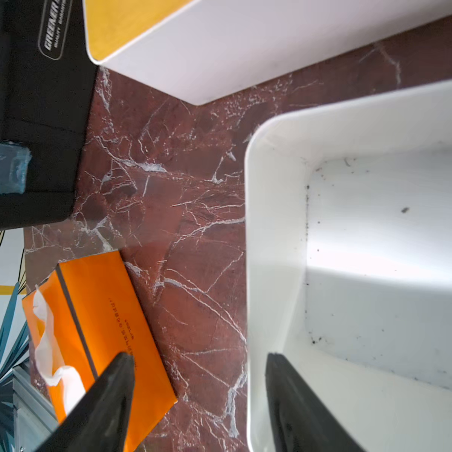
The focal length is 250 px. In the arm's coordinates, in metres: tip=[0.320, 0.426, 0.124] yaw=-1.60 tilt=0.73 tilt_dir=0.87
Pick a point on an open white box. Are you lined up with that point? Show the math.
Open white box: pixel (271, 129)
Where the gripper would land if lowered vertically: (284, 292)
Gap right in the image ≈ 0.021 m (as if seen from straight overhead; perspective puts the point's pixel left of the landing spot)
Gap up in the image ≈ 0.084 m
Image right, in the arm's axes = (cos(yaw), sin(yaw)) = (cos(-1.60), sin(-1.60)) = (-0.029, -1.000)
Image up, in the arm's axes = (-sin(yaw), cos(yaw)) = (1.000, -0.029)
Move = gap right × image right + gap up × image up = 0.021 × (-0.029, -1.000) + 0.084 × (1.000, -0.029) = (0.083, -0.023) m
Goal = tip + move = (0.320, 0.426) + (0.083, -0.023) = (0.403, 0.403) m
Length of the move = √(0.083² + (-0.023)²) = 0.086 m
Lined up (within 0.02 m)? 0.086 ≥ 0.02, so no
